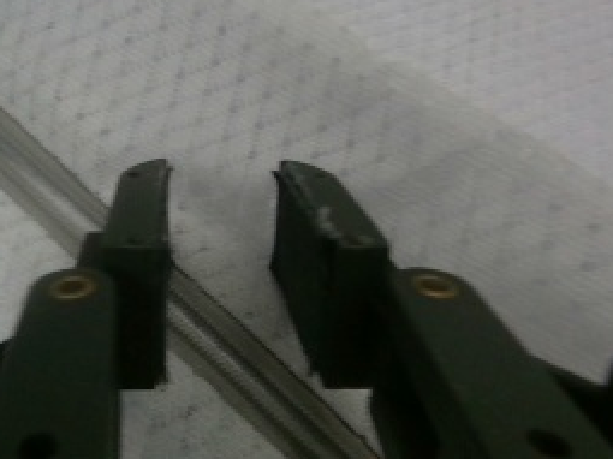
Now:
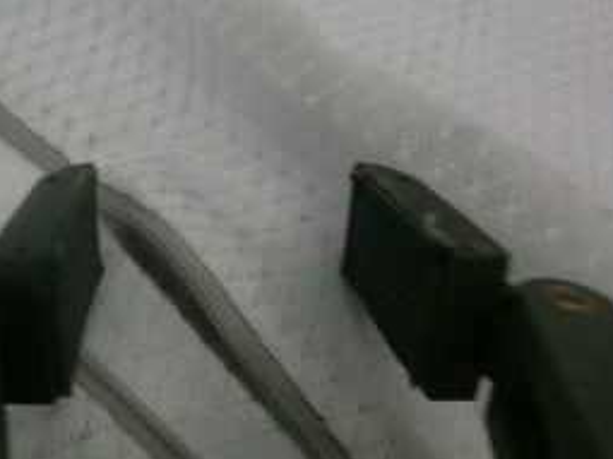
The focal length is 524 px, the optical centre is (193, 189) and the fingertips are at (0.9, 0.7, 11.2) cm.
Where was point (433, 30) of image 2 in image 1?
[467, 26]
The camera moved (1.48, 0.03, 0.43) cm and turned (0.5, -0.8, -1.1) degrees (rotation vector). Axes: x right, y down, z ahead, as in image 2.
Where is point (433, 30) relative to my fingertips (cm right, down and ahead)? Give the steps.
Match in image 1: (467, 26)
Lens distortion: small
With the camera's turn undone = (467, 26) rotated by (-0.5, 0.8, 1.1) degrees = (479, 35)
Shift in x = 479 - 433 = 46 px
Pixels from centre = 479 - 193 = 286 px
Depth = (focal length × move right - pixels from centre × move ahead) / shift = (524 × 1.48 - 286 × 0.43) / 46 = (775.52 - 122.98) / 46 = 652.54 / 46 = 14.2 cm
Right of the camera = (x - centre x) × depth / focal length = (433 - 193) × 14.2 / 524 = 6.5 cm
Down from the camera = (y - centre y) × depth / focal length = (30 - 189) × 14.2 / 524 = -4.3 cm
Offset = (right, down, depth) - fingertips = (6.5, -4.3, 14.2) - (0.9, 0.7, 11.2) = (5.6, -5.0, 3.0) cm
Between the fingers? no
